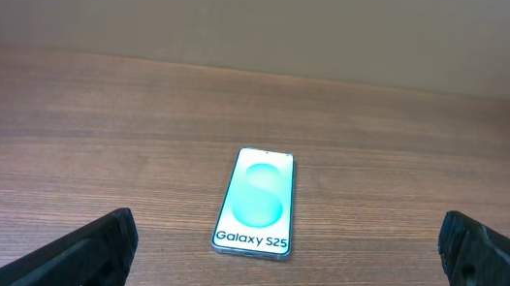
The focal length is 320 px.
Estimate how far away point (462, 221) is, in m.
0.085
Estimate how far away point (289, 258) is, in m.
0.279
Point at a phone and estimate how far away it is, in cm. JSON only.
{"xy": [252, 228], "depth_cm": 28.9}
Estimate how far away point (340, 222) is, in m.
0.324
